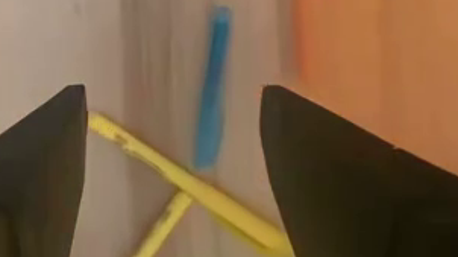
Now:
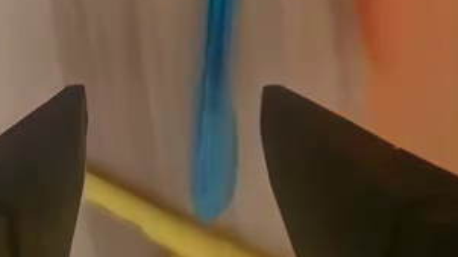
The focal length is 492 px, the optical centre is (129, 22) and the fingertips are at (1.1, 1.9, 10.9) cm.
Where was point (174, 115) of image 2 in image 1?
[187, 105]
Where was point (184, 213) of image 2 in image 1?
[187, 167]
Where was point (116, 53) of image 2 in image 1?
[156, 66]
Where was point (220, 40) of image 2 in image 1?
[217, 62]
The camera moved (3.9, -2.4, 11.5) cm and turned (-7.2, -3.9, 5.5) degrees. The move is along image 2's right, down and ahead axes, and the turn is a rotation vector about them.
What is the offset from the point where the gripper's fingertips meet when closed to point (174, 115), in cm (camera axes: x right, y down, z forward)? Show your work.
Match in image 1: (187, 105)
Lens distortion: small
With the camera's turn undone = (187, 105) rotated by (7.2, 3.9, -5.5) degrees = (225, 36)
Shift in y = 36 - 115 = -79 px
Pixels from centre = 36 - 22 = 14 px
Depth = (focal length * move down - pixels from centre * move ahead) / shift = (492 * (-2.4) - 14 * 11.5) / (-79) = (-1180.8 - 161) / (-79) = -1341.8 / (-79) = 17.0 cm
Right of the camera = (x - centre x) * depth / focal length = (174 - 129) * 17.0 / 492 = 1.6 cm
Down from the camera = (y - centre y) * depth / focal length = (115 - 22) * 17.0 / 492 = 3.2 cm
Offset = (right, down, depth) - fingertips = (1.6, 3.2, 17.0) - (1.1, 1.9, 10.9) = (0.5, 1.3, 6.1) cm
Between the fingers? no
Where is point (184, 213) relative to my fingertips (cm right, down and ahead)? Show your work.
Match in image 1: (187, 167)
Lens distortion: small
With the camera's turn undone = (187, 167) rotated by (7.2, 3.9, -5.5) degrees = (230, 96)
Shift in y = 96 - 213 = -117 px
Pixels from centre = 96 - 22 = 74 px
Depth = (focal length * move down - pixels from centre * move ahead) / shift = (492 * (-2.4) - 74 * 11.5) / (-117) = (-1180.8 - 851) / (-117) = -2031.8 / (-117) = 17.4 cm
Right of the camera = (x - centre x) * depth / focal length = (184 - 129) * 17.4 / 492 = 1.9 cm
Down from the camera = (y - centre y) * depth / focal length = (213 - 22) * 17.4 / 492 = 6.8 cm
Offset = (right, down, depth) - fingertips = (1.9, 6.8, 17.4) - (1.1, 1.9, 10.9) = (0.8, 4.9, 6.5) cm
Between the fingers? no
